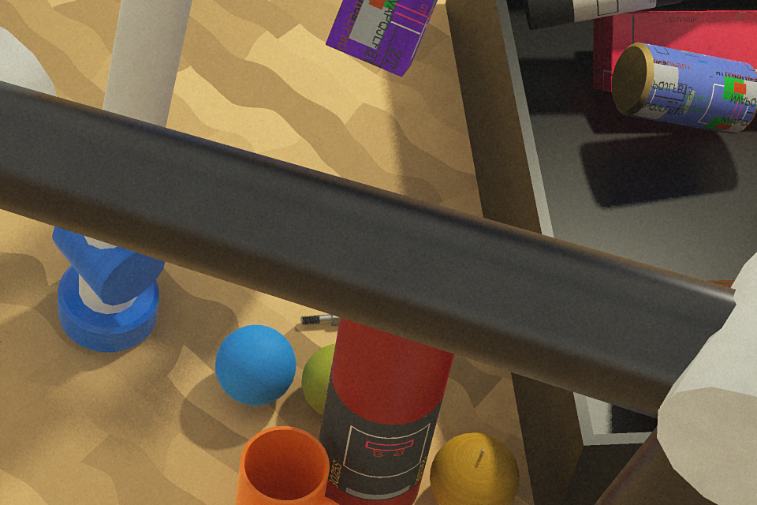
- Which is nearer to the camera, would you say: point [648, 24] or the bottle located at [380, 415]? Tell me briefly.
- The bottle located at [380, 415] is nearer.
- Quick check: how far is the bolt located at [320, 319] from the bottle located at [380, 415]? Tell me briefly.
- It comes to 0.25 m.
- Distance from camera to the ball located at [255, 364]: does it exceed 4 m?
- No.
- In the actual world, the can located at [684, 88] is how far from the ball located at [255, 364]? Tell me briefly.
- They're about 0.47 m apart.
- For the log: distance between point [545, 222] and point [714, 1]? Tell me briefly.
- Straight line: 0.49 m.
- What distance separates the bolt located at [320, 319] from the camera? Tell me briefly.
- I'd estimate 1.75 m.
